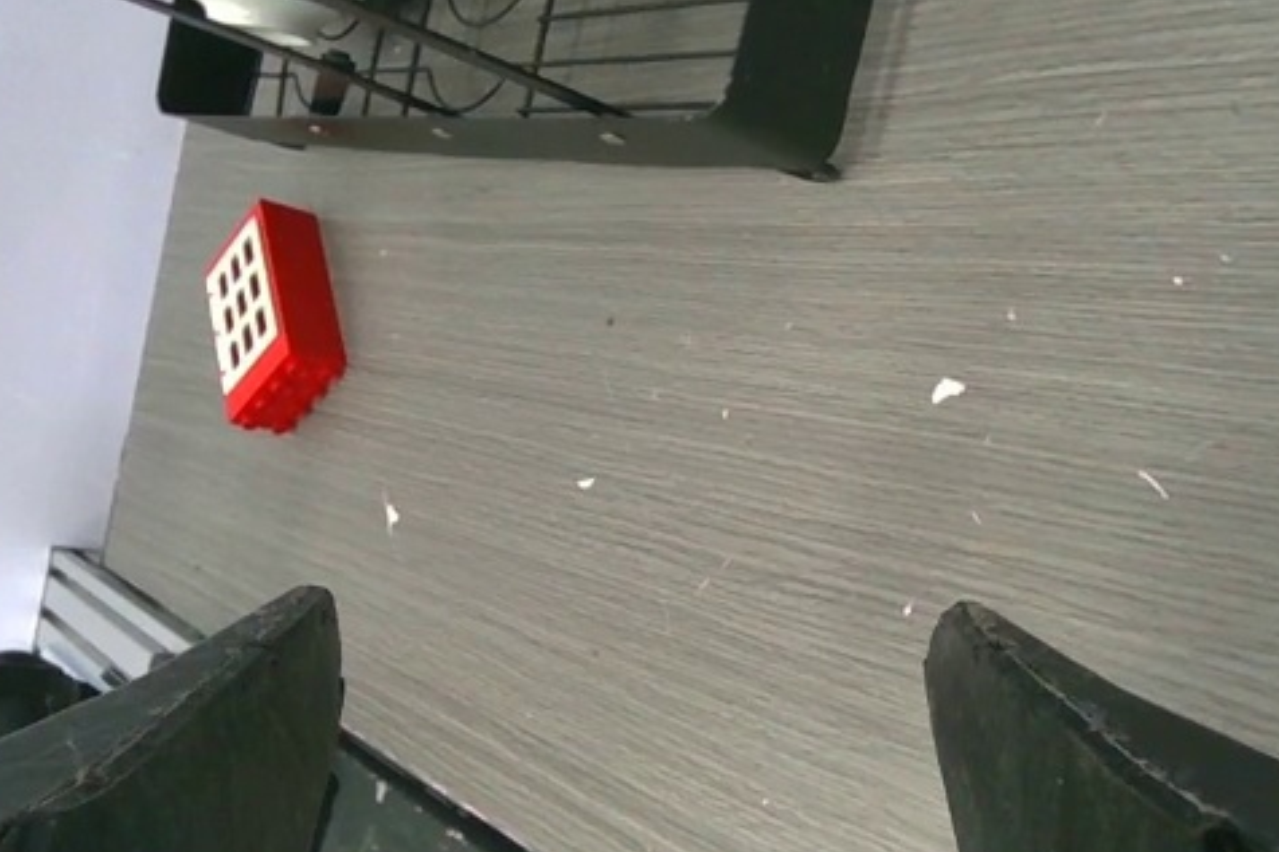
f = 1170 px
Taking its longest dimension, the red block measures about 10.9 cm.
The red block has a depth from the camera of 54.5 cm.
